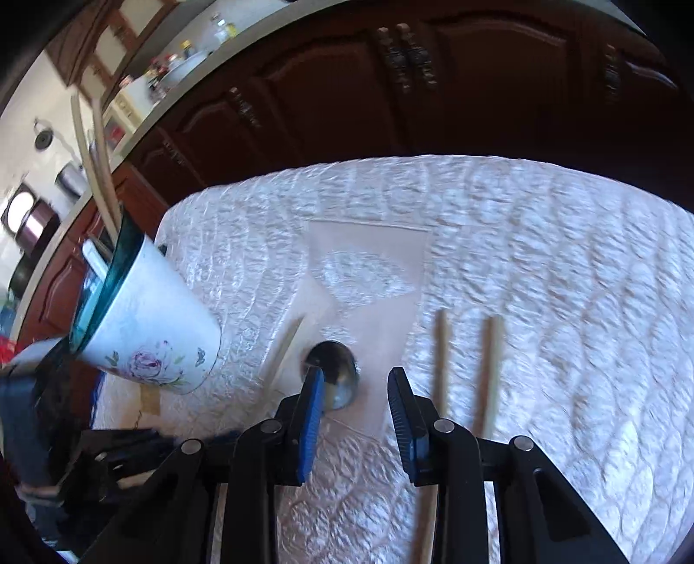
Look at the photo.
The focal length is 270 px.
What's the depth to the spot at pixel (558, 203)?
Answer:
I'd say 11.4 centimeters.
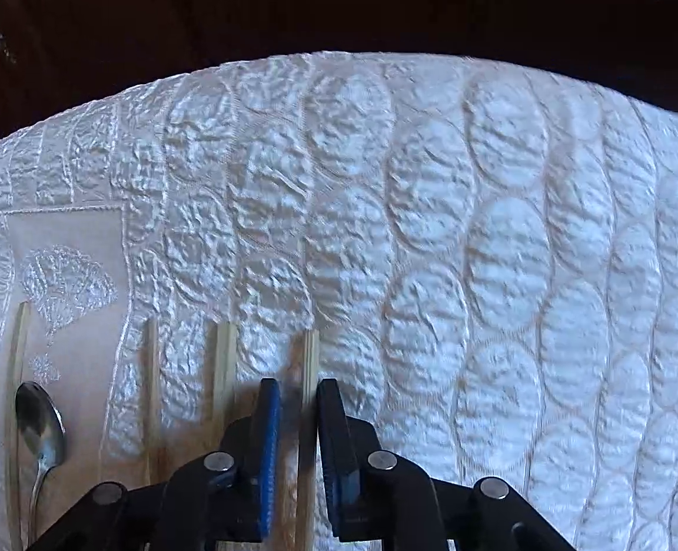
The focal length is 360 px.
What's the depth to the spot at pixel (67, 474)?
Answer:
I'd say 10.6 centimeters.
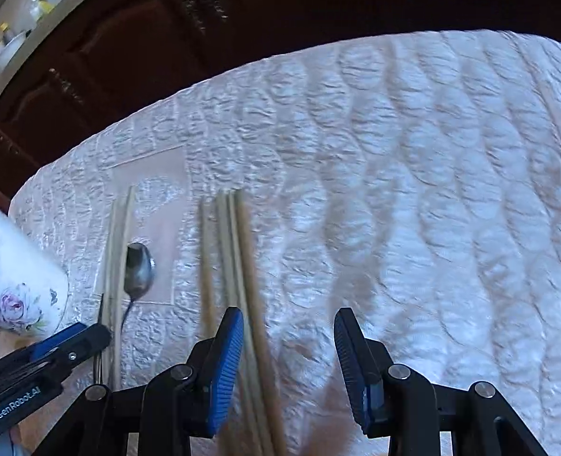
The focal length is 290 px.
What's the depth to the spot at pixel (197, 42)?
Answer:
I'd say 53.9 centimeters.
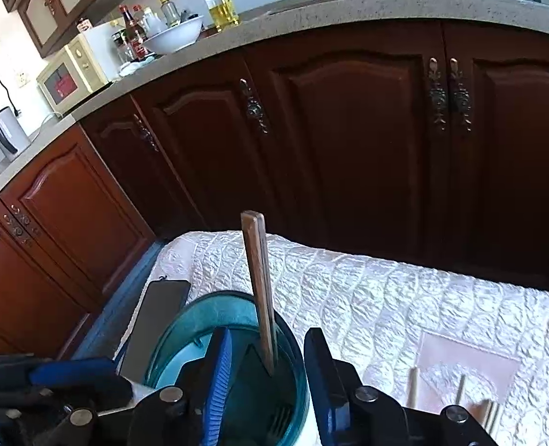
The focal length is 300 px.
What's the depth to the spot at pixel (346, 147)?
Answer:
I'd say 64.0 centimeters.
